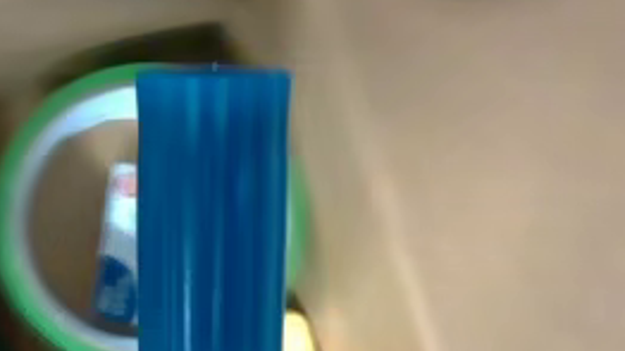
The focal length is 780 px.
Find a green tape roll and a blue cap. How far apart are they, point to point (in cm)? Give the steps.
Green tape roll: pixel (94, 101), depth: about 22.2 cm
Blue cap: pixel (211, 206), depth: about 6.4 cm
Offset across the image: about 5.6 cm
Depth offset = 22.2 - 6.4 = 15.8 cm
Total distance = sqrt(offset across the image^2 + depth offset^2) = sqrt(5.6^2 + 15.8^2) = 16.8 cm
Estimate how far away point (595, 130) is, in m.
0.198
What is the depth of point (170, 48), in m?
0.254
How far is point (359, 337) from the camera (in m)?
0.233
